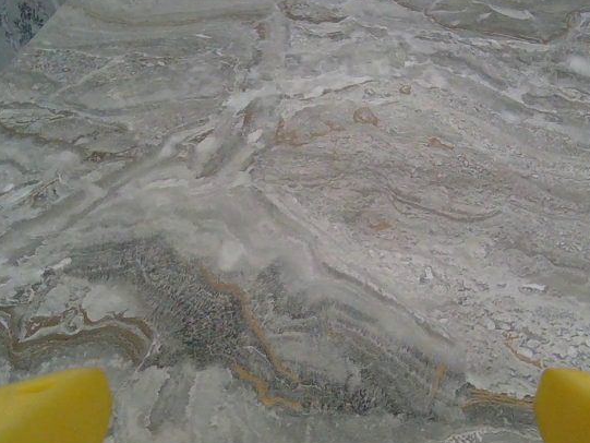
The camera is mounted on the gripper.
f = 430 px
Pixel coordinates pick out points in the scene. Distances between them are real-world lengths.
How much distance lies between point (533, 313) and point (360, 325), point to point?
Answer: 67 mm
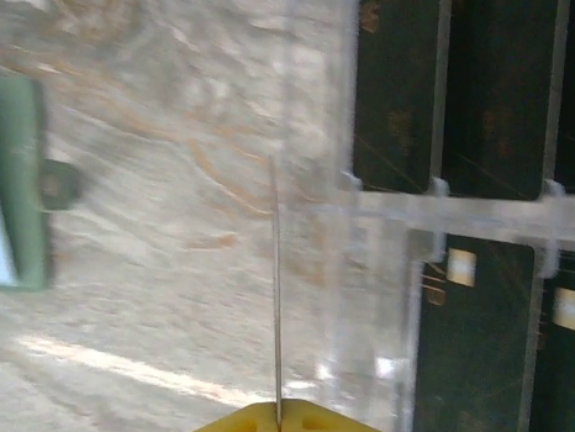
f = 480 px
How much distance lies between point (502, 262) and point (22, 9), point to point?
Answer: 235 mm
